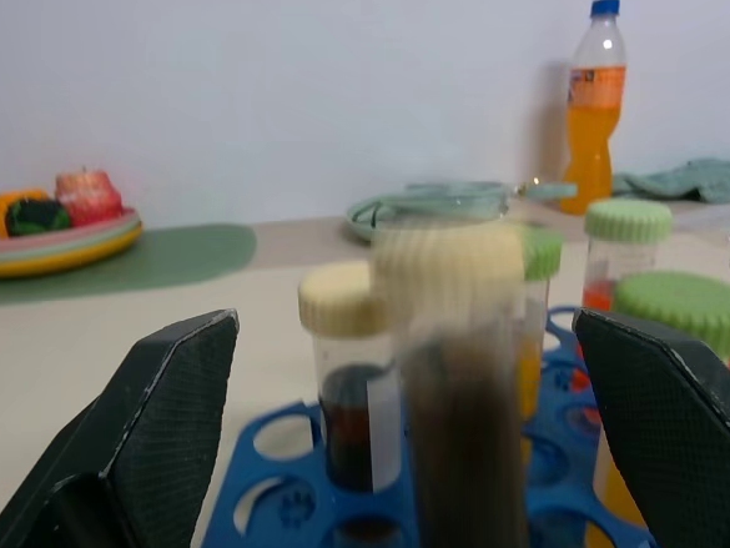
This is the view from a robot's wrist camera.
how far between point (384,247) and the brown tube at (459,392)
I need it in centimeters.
3.0 cm

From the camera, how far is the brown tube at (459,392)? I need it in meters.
0.091 m

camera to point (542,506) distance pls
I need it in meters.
0.154 m

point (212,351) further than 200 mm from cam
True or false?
false

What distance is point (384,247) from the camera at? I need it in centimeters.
9.2 cm

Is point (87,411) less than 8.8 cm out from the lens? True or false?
true

